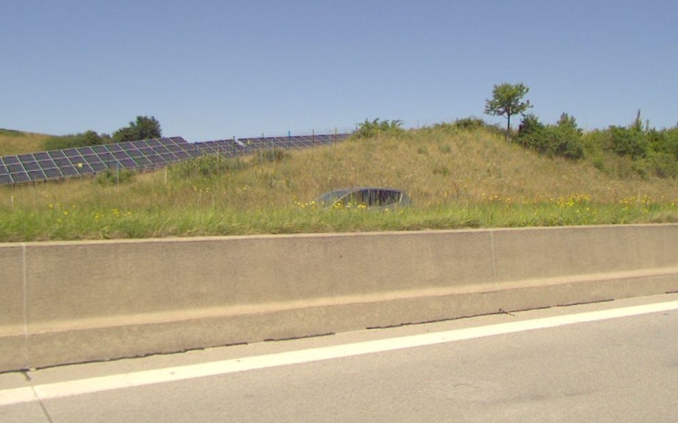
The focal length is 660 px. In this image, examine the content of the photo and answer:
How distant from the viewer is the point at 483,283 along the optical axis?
25.3 feet

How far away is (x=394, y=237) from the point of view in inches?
279

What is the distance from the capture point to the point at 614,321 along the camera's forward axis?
7196mm

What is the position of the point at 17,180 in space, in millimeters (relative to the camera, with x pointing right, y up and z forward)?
(-19834, 1828, 39839)

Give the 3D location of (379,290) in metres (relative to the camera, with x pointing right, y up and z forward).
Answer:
(0.41, -0.78, 6.95)

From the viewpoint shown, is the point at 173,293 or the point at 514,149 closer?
the point at 173,293

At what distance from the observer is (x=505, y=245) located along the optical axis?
8.03 meters

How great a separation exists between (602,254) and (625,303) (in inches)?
36.7

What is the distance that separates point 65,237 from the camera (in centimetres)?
523

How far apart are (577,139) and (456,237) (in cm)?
5279

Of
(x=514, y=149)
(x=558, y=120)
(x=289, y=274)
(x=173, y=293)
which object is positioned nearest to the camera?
(x=173, y=293)

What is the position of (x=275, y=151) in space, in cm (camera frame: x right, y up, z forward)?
(-391, 350, 4017)

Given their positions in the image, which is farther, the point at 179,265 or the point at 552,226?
the point at 552,226

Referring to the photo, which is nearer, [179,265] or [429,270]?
[179,265]

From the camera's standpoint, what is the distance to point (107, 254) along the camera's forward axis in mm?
5418

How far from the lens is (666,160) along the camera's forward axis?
2415 inches

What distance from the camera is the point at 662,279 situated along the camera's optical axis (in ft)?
31.7

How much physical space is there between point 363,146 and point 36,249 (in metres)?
40.6

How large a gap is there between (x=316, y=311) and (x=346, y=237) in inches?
31.4

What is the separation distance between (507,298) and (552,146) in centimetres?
5308

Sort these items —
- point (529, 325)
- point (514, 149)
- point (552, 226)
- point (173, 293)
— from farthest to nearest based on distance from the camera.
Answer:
1. point (514, 149)
2. point (552, 226)
3. point (529, 325)
4. point (173, 293)

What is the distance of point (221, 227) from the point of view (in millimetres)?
6245

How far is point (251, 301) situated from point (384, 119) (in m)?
45.7
